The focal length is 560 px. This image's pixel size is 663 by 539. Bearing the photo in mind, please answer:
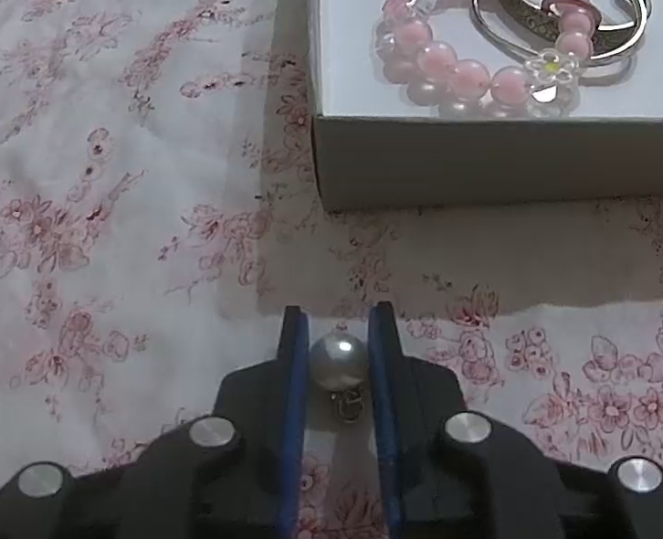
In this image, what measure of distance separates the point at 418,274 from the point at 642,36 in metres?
0.144

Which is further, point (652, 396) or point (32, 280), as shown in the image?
point (32, 280)

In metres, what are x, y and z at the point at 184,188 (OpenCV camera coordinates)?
(-0.043, -0.023, 0.157)

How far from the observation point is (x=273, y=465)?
79 mm

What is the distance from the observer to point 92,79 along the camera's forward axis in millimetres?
185

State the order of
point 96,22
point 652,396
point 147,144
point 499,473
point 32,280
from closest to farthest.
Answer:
point 499,473 < point 652,396 < point 32,280 < point 147,144 < point 96,22

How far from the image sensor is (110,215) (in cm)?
15.3

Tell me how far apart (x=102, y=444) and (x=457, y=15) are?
183mm

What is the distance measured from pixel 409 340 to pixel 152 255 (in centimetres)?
7.1

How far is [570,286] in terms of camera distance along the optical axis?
0.441 ft

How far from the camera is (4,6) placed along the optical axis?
0.224 metres

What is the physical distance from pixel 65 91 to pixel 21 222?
0.059 meters

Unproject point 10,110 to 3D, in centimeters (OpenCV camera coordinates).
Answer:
(-12.2, -5.5, 18.0)

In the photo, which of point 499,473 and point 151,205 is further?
point 151,205

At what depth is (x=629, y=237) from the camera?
0.459 feet

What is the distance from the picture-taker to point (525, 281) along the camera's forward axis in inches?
5.36

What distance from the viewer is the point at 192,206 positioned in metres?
0.153

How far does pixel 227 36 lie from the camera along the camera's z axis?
192 mm

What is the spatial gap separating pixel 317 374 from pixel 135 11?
0.575ft

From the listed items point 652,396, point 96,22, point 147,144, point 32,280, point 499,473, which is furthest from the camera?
point 96,22

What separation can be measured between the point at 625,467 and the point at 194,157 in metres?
0.139

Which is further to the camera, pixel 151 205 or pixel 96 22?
pixel 96 22

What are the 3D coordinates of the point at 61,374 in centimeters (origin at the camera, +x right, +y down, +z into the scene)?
(-6.7, 2.8, 12.8)
